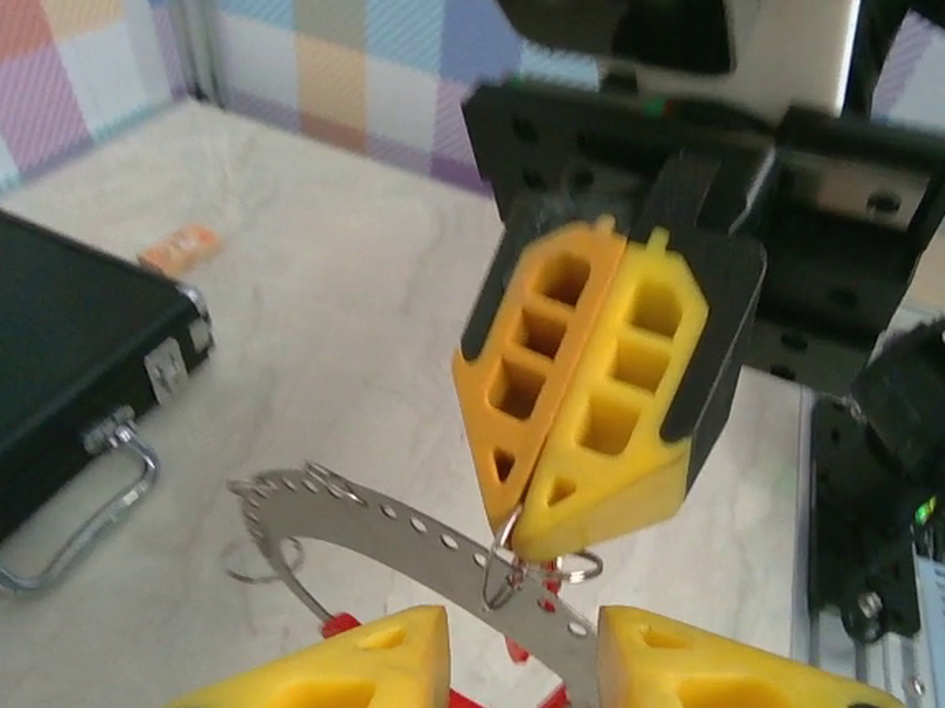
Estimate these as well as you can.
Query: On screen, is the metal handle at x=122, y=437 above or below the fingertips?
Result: above
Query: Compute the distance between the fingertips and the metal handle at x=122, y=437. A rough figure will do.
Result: 384 millimetres
